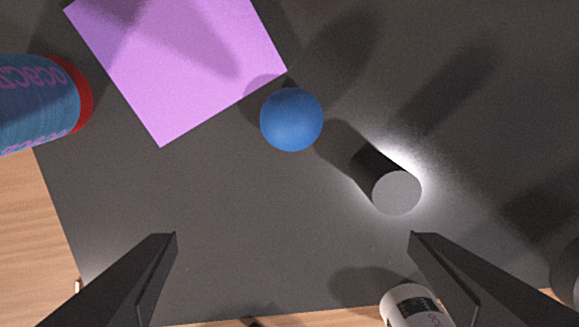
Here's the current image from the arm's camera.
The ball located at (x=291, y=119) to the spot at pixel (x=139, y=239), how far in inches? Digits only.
6
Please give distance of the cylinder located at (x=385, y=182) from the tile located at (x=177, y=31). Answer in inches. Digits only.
6
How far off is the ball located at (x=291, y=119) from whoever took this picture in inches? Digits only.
6
